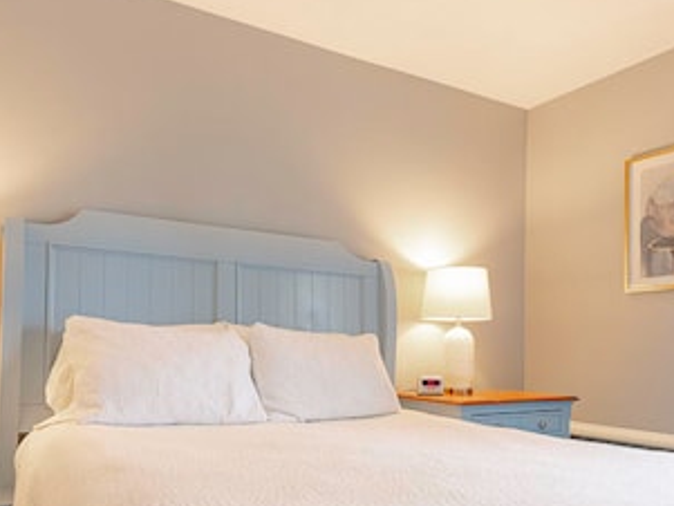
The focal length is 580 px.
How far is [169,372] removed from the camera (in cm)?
182

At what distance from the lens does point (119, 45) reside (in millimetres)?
2475

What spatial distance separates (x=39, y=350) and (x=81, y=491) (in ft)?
3.90

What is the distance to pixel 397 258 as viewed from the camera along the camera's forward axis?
313 centimetres

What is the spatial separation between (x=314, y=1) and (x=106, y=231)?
134 centimetres

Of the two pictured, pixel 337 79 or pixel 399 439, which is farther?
pixel 337 79

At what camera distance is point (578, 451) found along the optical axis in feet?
4.72

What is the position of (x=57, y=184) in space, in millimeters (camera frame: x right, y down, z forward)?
(-1108, -260, 2238)

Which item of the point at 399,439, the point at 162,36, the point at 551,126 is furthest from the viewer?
the point at 551,126

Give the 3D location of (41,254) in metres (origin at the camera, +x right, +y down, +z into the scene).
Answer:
(-1.08, 0.01, 2.04)

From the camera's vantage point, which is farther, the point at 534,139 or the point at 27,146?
the point at 534,139

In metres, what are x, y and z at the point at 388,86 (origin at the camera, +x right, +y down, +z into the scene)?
(0.25, -0.85, 3.23)

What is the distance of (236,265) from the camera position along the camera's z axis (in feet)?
8.08

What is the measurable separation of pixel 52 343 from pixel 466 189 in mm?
2392

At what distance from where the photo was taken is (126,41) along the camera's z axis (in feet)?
8.18

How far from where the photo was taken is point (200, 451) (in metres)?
1.31

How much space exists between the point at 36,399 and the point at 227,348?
2.32 ft

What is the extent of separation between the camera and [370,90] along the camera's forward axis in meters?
3.16

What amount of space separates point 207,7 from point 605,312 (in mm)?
2470

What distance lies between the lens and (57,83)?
2305 mm

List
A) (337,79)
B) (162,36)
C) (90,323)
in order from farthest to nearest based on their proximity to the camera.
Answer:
(337,79), (162,36), (90,323)

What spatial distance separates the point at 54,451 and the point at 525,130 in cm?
329
